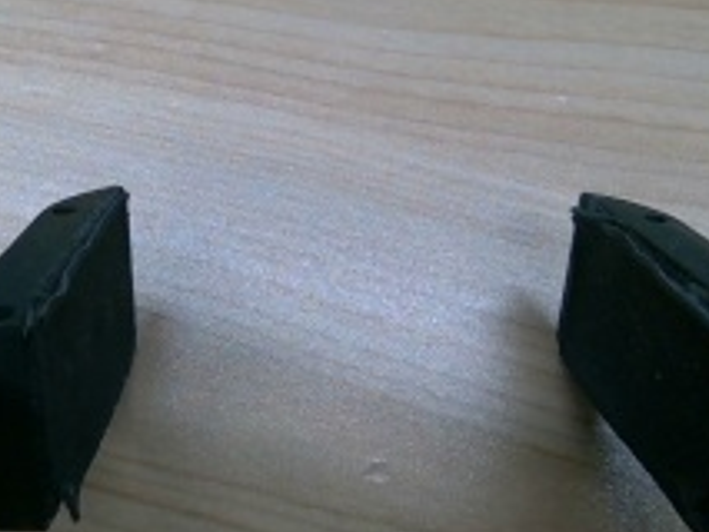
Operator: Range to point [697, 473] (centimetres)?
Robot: Approximately 7.2 centimetres.
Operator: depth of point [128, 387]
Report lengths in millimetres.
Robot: Approximately 102 millimetres.
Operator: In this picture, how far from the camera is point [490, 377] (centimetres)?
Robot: Approximately 10.7 centimetres.
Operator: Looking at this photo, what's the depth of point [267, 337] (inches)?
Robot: Approximately 4.2 inches.
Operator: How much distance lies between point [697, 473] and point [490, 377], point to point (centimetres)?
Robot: Approximately 3.7 centimetres.
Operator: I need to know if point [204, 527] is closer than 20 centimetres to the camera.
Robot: Yes.
